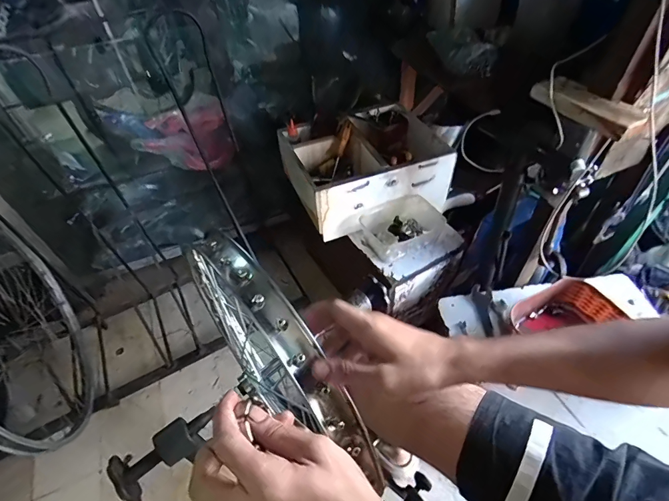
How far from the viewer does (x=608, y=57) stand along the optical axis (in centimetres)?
66.0

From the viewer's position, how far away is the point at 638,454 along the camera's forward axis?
41.6 centimetres

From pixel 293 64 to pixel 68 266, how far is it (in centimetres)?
91.7

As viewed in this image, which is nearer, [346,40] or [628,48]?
[628,48]

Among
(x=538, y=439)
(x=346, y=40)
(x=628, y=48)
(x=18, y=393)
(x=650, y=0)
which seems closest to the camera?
(x=538, y=439)

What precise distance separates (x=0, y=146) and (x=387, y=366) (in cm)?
115.7

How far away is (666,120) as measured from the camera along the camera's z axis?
1.960 ft

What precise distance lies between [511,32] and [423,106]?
0.844 feet

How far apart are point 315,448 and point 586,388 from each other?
248 millimetres

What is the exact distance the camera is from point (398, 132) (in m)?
1.03

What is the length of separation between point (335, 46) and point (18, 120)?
1139mm

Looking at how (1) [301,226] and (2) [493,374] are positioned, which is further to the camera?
(1) [301,226]

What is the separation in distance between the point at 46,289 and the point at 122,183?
0.38 m

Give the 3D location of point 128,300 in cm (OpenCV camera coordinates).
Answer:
(-62.0, 14.9, 112.9)

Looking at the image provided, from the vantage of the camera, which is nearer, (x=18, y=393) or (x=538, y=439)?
(x=538, y=439)

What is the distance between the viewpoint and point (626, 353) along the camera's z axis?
315mm

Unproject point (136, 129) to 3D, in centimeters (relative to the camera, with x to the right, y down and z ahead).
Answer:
(-60.9, -37.3, 115.8)

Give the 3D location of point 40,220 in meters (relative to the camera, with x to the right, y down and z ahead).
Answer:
(-0.786, -0.079, 1.004)

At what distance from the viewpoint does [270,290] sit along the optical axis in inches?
14.83

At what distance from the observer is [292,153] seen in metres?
0.91

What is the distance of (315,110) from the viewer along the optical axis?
989mm

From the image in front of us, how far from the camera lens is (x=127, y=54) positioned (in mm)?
1292

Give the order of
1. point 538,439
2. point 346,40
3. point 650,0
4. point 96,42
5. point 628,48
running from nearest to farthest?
point 538,439 → point 650,0 → point 628,48 → point 96,42 → point 346,40
